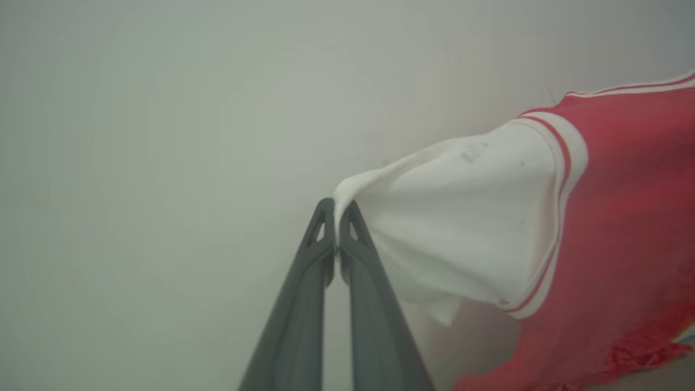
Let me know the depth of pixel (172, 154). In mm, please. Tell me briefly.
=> Roughly 294 millimetres.
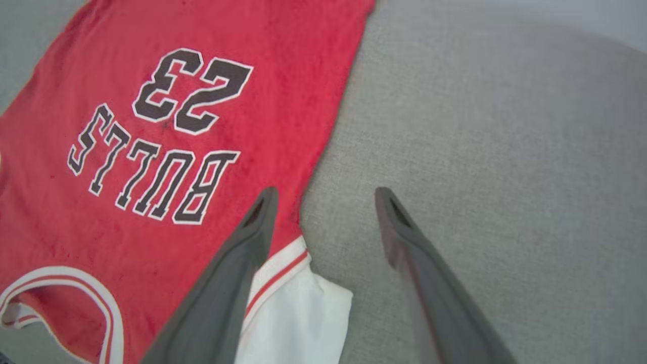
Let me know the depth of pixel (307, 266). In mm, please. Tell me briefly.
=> Roughly 177 millimetres.
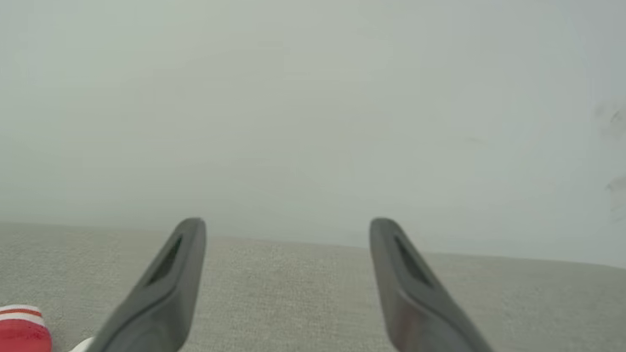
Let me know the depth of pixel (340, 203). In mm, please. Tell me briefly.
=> Roughly 605 millimetres.
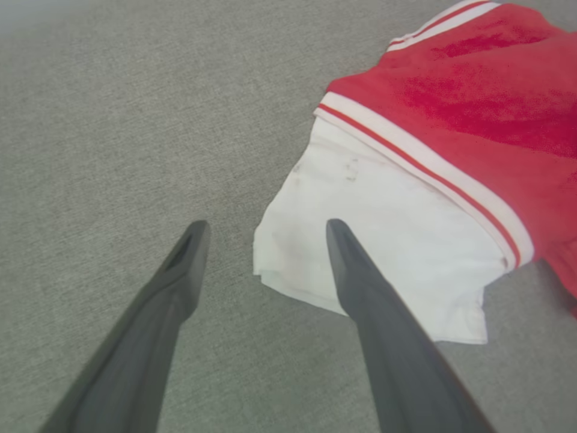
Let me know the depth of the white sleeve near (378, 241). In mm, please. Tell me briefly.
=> Roughly 159 millimetres.
